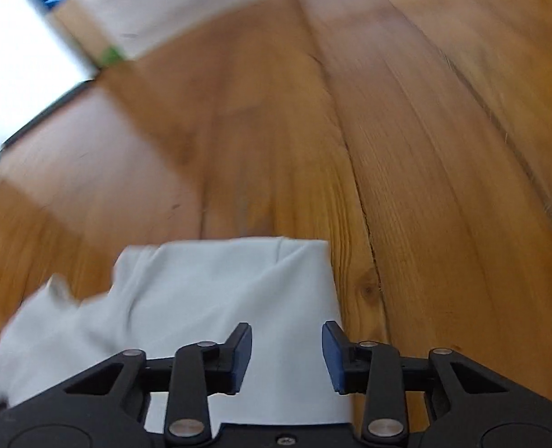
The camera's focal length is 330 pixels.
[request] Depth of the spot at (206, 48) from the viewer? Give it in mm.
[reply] 583 millimeters
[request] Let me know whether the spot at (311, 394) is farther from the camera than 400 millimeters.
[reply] no
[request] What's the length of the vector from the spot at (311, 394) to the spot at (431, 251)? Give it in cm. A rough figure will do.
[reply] 12 centimeters
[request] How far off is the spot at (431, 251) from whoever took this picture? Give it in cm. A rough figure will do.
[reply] 21 centimeters
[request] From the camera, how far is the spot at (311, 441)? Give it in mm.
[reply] 52 millimeters
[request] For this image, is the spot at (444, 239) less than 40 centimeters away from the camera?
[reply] yes
